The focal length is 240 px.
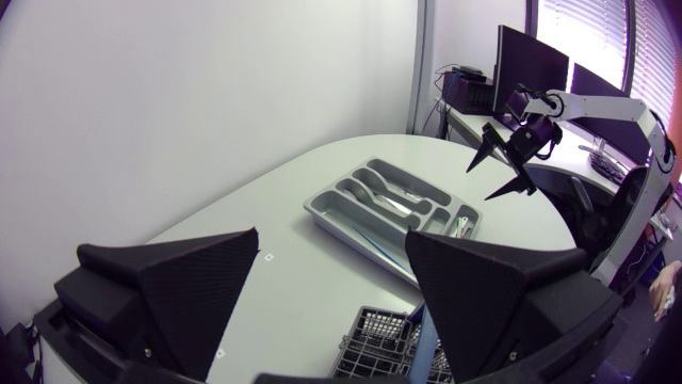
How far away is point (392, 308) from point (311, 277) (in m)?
0.17

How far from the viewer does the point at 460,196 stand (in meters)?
0.63

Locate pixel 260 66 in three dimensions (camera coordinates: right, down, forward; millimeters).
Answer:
(-191, -290, 590)

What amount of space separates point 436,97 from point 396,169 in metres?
1.03

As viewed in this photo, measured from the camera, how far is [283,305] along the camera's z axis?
391 mm

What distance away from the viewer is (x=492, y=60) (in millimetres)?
1507

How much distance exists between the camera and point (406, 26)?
3.376ft

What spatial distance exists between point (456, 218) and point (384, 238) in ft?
0.66

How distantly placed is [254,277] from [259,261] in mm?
41

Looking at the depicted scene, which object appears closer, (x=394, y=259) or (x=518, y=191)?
(x=518, y=191)

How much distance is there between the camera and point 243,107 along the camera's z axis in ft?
1.99

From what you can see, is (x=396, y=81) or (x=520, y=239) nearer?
(x=520, y=239)

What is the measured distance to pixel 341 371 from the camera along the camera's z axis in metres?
0.21

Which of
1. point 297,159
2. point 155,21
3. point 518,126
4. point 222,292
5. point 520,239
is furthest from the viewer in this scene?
point 518,126

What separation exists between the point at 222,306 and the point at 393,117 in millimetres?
1299

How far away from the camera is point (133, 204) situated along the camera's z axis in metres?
0.44

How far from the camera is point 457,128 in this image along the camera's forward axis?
1.22 metres

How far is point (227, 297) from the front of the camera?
0.07 m

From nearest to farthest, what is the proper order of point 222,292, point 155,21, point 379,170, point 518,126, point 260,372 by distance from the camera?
point 222,292, point 260,372, point 155,21, point 379,170, point 518,126

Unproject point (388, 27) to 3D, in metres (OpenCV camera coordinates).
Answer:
(0.259, -0.663, 0.927)

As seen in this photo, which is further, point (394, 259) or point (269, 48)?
point (269, 48)

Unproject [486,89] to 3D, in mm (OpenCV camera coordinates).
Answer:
(875, -479, 1099)

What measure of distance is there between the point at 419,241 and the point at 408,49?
129.6 cm
